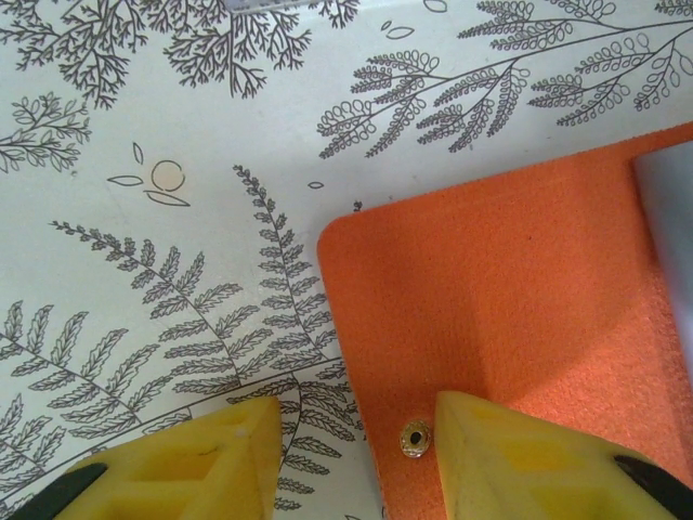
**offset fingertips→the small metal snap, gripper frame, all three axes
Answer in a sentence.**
The move is 13 mm right, 5 mm down and 2 mm back.

